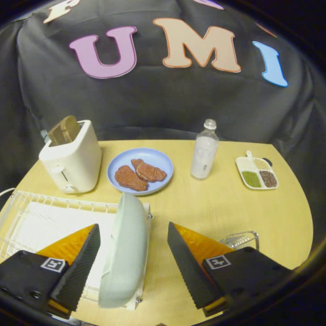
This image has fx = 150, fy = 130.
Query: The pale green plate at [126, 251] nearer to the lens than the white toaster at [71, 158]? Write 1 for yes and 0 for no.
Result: 1
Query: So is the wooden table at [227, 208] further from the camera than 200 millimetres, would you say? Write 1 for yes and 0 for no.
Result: 1
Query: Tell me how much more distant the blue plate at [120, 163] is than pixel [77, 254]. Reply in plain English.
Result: About 416 millimetres.
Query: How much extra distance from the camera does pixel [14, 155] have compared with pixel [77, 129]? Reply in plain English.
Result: 96 millimetres behind.
